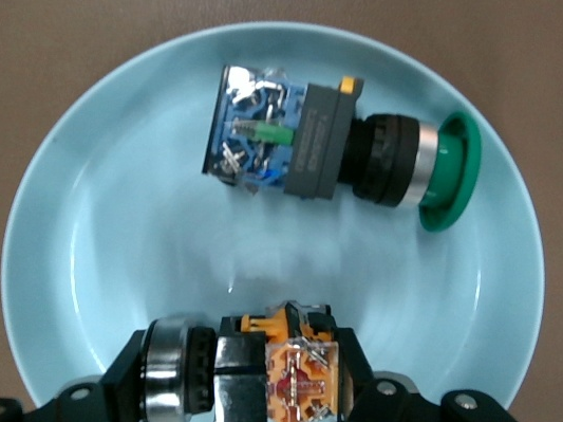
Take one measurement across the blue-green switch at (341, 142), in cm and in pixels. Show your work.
Actual span ≈ 7.7 cm
Edges: (214, 114), (477, 173)
Span in pixels = √((477 - 214)² + (173 - 114)²) = 270 px
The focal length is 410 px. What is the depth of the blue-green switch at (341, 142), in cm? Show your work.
Depth = focal length · actual span / span in pixels = 410 · 7.7 / 270 = 11.7 cm
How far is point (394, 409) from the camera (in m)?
0.102
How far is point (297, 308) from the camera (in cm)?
15.0
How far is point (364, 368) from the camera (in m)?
0.125
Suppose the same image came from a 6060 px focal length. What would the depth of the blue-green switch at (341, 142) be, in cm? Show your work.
Depth = focal length · actual span / span in pixels = 6060 · 7.7 / 270 = 172.8 cm
